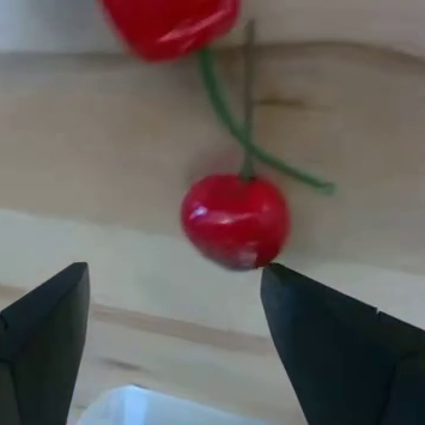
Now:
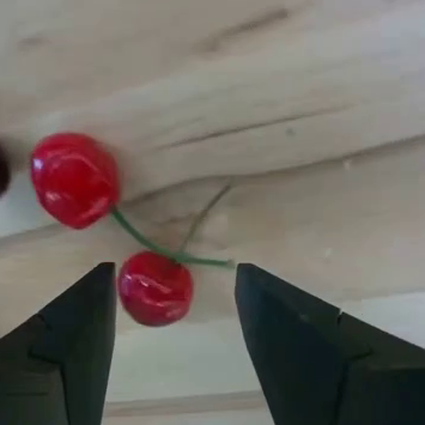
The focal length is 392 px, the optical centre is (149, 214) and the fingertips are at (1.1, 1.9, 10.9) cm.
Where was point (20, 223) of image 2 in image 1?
[41, 35]
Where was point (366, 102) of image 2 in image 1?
out of view
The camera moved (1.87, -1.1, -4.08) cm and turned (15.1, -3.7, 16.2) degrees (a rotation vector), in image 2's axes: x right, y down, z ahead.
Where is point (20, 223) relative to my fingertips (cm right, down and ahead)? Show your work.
Match in image 1: (41, 35)
Lens distortion: small
Corrected for the turn = (41, 35) rotated by (-15.1, 3.7, -16.2) degrees = (46, 179)
Parallax in y = 179 - 223 = -44 px
Pixels from centre = 179 - 214 = -35 px
Depth = (focal length · move down - pixels from centre · move ahead) / parallax = (392 · (-1.1) - (-35) · (-4.08)) / (-44) = (-431.2 - 142.8) / (-44) = -574 / (-44) = 13.0 cm
Right of the camera = (x - centre x) · depth / focal length = (20 - 149) · 13.0 / 392 = -4.3 cm
Down from the camera = (y - centre y) · depth / focal length = (223 - 214) · 13.0 / 392 = 0.3 cm
Offset = (right, down, depth) - fingertips = (-4.3, 0.3, 13.0) - (1.1, 1.9, 10.9) = (-5.4, -1.6, 2.1) cm
Between the fingers? no
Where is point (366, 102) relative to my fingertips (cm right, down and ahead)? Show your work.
Match in image 1: out of view, so can't triangulate
Estimated depth ≈ 10.0 cm
Right of the camera = (x - centre x) · depth / focal length = (366 - 149) · 10.0 / 392 = 5.5 cm
Down from the camera = (y - centre y) · depth / focal length = (102 - 214) · 10.0 / 392 = -2.9 cm
Offset = (right, down, depth) - fingertips = (5.5, -2.9, 10.0) - (1.1, 1.9, 10.9) = (4.4, -4.8, -0.9) cm
Between the fingers? no
